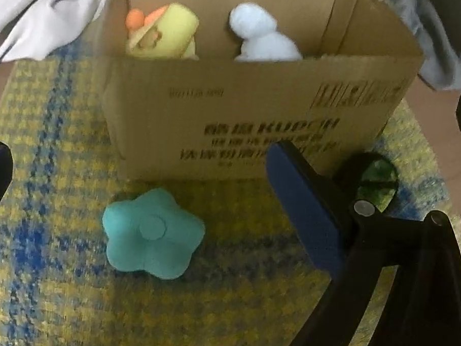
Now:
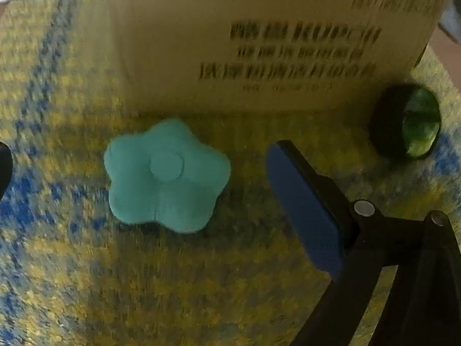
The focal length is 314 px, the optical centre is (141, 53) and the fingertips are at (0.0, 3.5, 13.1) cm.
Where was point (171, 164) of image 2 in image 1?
[156, 227]
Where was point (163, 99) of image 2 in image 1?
[150, 171]
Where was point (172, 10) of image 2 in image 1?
[156, 117]
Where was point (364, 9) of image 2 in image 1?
[322, 108]
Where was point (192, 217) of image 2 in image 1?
[172, 268]
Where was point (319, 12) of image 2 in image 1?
[280, 114]
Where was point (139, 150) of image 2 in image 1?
[131, 214]
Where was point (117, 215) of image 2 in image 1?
[113, 264]
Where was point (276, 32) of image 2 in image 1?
[243, 129]
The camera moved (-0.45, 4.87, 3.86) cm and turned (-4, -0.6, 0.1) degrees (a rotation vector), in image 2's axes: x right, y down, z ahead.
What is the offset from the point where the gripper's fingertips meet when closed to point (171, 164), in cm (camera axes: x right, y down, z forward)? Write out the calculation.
Same point in image 1: (156, 227)
Lens distortion: too large to triangulate
Depth by eye ≈ 18.1 cm
Right of the camera ≈ 1.8 cm
Down from the camera ≈ 6.8 cm
From the fingertips = (right, down, depth) − fingertips = (1.8, 6.8, 18.1) − (0.0, 3.5, 13.1) = (1.8, 3.3, 5.0) cm
Between the fingers? no
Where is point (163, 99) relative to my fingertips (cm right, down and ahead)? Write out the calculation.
Same point in image 1: (150, 171)
Lens distortion: too large to triangulate
Depth by eye ≈ 21.3 cm
Right of the camera = (x − centre x) × depth / focal length = (163 − 141) × 21.3 / 314 = 1.5 cm
Down from the camera = (y − centre y) × depth / focal length = (99 − 53) × 21.3 / 314 = 3.1 cm
From the fingertips = (right, down, depth) − fingertips = (1.5, 3.1, 21.3) − (0.0, 3.5, 13.1) = (1.5, -0.4, 8.2) cm
Between the fingers? no
